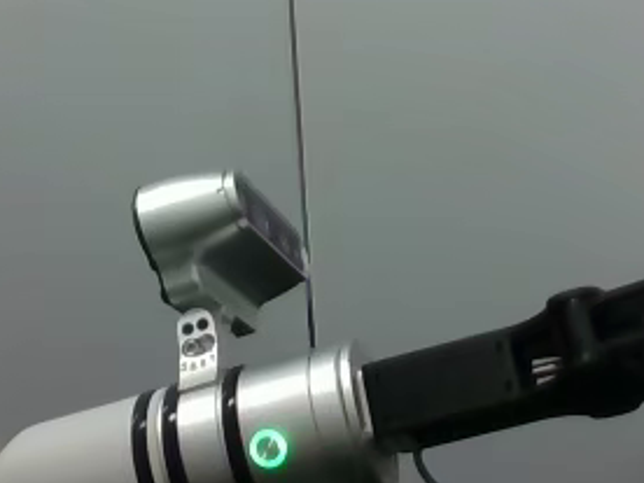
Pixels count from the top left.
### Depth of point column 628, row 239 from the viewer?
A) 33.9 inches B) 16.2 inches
A)

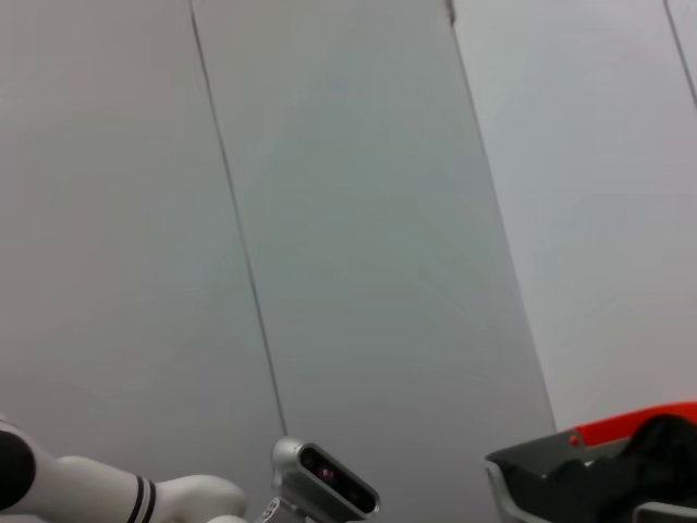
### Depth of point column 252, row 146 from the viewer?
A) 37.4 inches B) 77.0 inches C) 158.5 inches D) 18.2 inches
A)

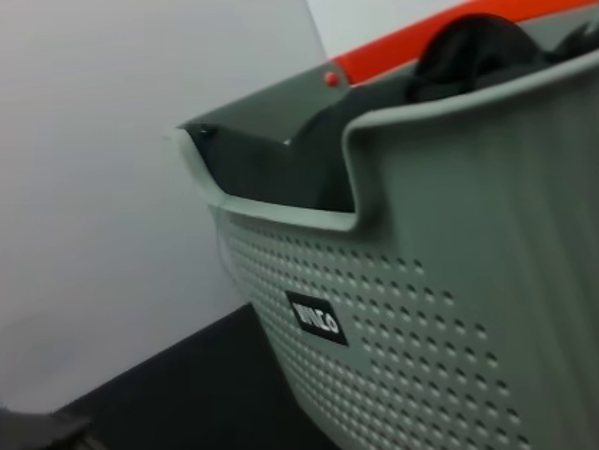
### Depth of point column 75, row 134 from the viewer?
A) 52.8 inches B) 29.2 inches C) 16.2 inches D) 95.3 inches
B)

